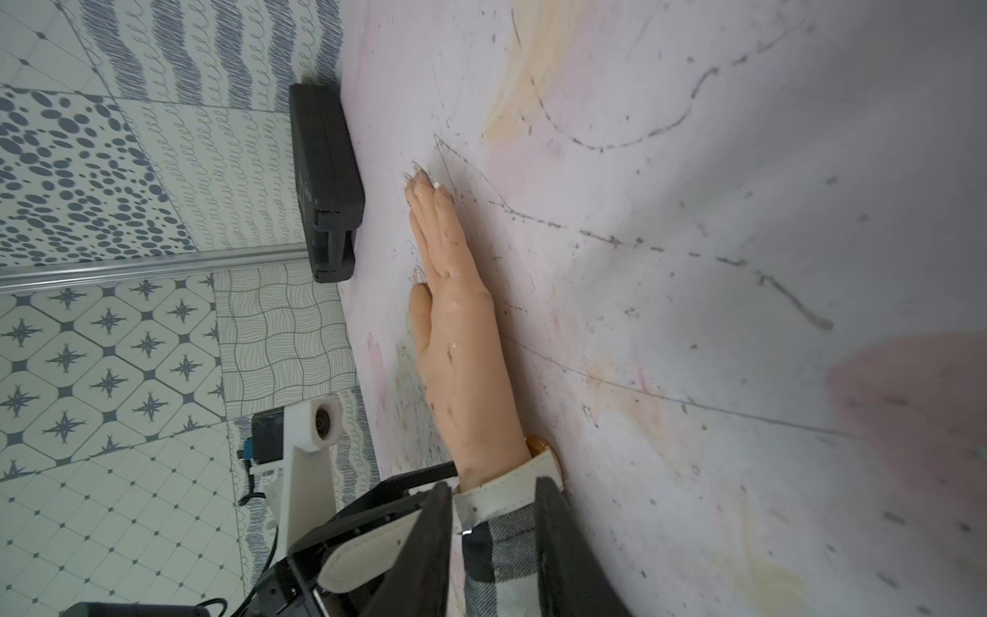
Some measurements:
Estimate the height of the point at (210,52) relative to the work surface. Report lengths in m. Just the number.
0.14

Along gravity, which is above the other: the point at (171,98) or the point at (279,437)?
point at (171,98)

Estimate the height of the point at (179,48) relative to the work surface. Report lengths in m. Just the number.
0.17

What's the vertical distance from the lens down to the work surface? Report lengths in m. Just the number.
0.11

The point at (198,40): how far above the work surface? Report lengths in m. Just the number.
0.15

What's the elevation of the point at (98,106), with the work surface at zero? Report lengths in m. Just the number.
0.28

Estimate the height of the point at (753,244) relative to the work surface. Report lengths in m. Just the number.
0.00

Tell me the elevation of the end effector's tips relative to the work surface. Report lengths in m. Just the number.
0.07

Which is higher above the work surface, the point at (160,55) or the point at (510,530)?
point at (160,55)

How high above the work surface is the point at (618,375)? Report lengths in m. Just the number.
0.00

